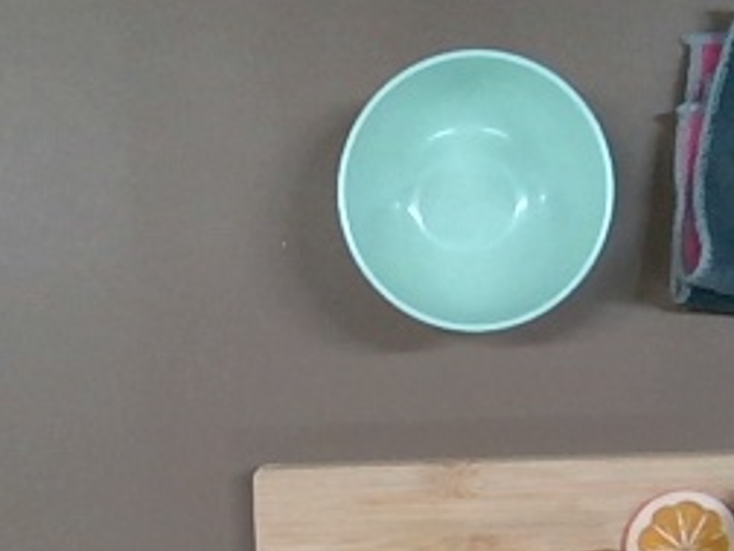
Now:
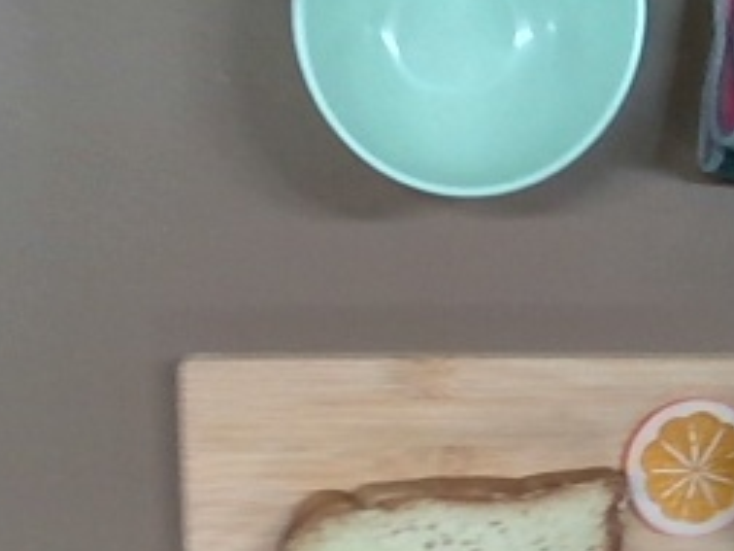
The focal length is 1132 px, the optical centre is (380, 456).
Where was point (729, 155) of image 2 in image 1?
[694, 290]
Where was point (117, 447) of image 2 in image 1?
[202, 543]
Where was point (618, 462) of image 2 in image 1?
[619, 545]
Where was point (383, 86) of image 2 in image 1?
[410, 246]
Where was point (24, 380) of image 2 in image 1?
[127, 489]
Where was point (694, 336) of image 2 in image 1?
[679, 438]
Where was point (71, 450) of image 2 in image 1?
[164, 546]
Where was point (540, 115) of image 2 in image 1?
[536, 265]
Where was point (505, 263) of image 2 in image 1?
[517, 383]
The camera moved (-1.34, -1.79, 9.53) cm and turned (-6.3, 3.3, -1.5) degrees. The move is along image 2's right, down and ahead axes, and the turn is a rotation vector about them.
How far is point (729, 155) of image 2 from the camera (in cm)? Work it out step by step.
In image 1: (694, 290)
Lens distortion: small
Corrected for the turn = (694, 290) rotated by (6.3, -3.3, 1.5) degrees = (637, 171)
Disparity in x = 637 - 729 = -92 px
Pixels from centre = 637 - 380 = 257 px
Depth = (focal length * move right - pixels from centre * move ahead) / disparity = (1132 * (-1.34) - 257 * 9.53) / (-92) = (-1516.88 - 2449.21) / (-92) = -3966.09 / (-92) = 43.1 cm
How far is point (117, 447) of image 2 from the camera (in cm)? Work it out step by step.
In image 1: (202, 543)
Lens distortion: small
Corrected for the turn = (202, 543) rotated by (6.3, -3.3, 1.5) degrees = (134, 413)
Disparity in y = 413 - 447 = -34 px
Pixels from centre = 413 - 456 = -43 px
Depth = (focal length * move down - pixels from centre * move ahead) / disparity = (1132 * (-1.79) - (-43) * 9.53) / (-34) = (-2026.28 - (-409.79)) / (-34) = -1616.49 / (-34) = 47.5 cm
